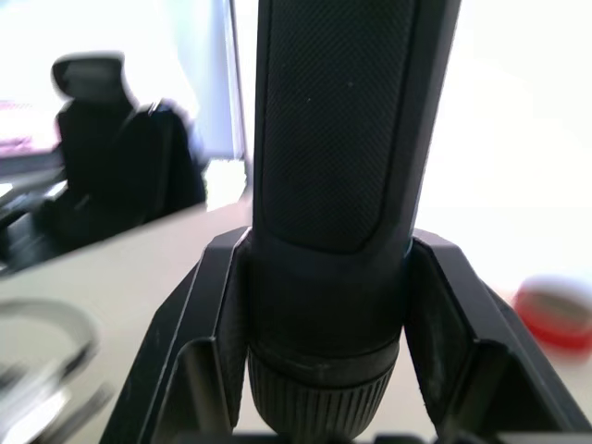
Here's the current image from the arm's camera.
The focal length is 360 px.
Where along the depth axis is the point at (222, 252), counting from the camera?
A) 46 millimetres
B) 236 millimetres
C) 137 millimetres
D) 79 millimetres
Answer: D
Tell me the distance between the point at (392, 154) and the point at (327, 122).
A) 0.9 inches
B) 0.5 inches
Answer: B
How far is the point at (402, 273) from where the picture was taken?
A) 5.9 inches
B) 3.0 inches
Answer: B
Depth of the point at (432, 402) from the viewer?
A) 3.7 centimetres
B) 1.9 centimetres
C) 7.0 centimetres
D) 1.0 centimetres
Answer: C
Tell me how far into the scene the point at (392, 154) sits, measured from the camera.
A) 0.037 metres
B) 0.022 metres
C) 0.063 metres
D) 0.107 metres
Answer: C
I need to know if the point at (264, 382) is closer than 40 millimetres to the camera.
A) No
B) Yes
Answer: A
